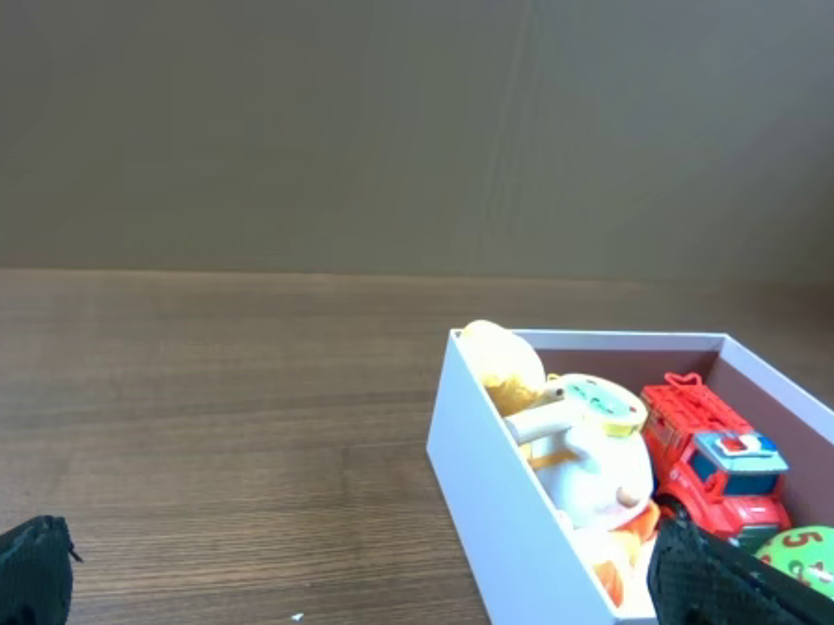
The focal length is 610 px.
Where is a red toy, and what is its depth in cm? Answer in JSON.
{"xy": [721, 465], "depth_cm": 30.7}
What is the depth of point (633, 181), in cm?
64.3
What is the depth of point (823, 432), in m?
0.319
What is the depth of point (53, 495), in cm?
32.6
